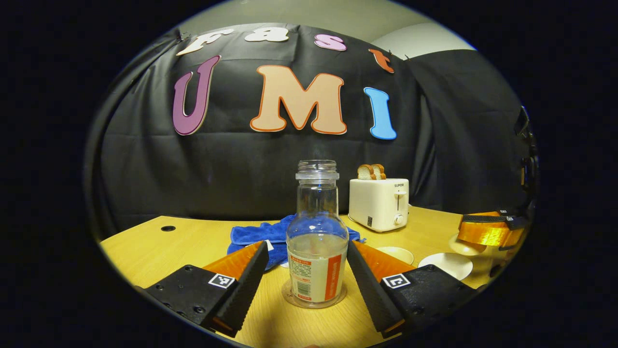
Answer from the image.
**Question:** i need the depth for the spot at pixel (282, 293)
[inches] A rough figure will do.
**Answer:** 6 inches

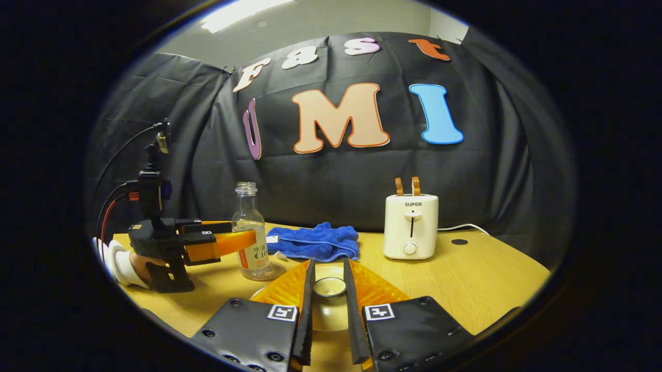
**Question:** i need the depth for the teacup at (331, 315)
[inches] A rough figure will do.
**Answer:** 3 inches

